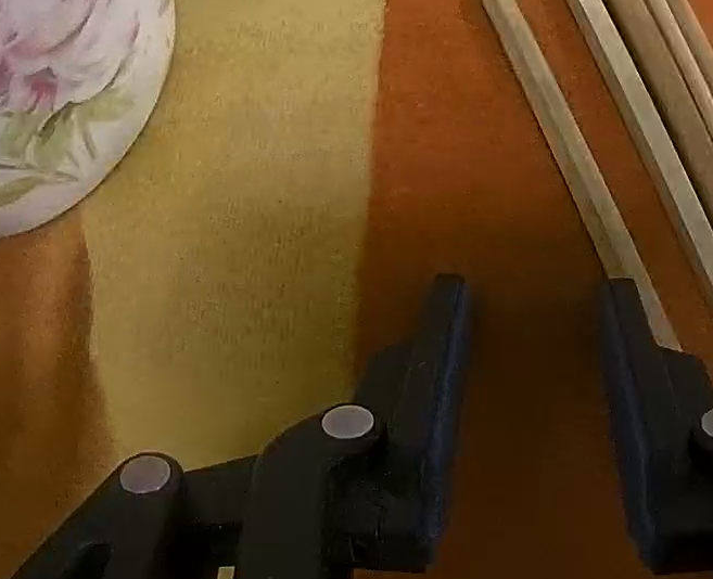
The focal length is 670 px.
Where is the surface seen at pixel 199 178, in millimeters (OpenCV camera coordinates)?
(-34, -22, 138)

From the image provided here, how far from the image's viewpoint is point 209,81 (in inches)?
5.59

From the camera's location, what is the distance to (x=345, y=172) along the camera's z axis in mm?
136

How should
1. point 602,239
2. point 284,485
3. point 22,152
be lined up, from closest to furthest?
point 284,485 < point 22,152 < point 602,239

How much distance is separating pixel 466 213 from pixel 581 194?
0.081ft

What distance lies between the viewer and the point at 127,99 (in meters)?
0.125

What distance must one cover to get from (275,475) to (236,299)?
57mm

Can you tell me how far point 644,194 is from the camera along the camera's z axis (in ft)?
0.432

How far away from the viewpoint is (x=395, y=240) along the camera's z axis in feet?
0.436

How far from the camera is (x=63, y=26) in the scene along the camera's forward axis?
0.296 feet

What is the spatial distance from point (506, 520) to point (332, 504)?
56 mm

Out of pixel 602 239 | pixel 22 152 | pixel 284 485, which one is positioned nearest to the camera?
pixel 284 485

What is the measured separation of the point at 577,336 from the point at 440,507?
5.9 cm

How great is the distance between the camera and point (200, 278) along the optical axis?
0.438ft

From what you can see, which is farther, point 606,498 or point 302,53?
point 302,53

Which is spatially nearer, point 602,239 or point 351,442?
point 351,442

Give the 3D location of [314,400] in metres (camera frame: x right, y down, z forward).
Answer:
(-0.009, 0.021, 0.128)

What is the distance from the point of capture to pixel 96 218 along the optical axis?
0.449 ft

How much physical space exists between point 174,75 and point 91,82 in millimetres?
37

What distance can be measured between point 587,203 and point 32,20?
0.109m

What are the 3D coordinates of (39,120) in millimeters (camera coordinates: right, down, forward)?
(-55, -24, 102)

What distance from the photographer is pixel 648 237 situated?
0.426ft

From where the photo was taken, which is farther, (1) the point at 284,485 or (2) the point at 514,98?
(2) the point at 514,98
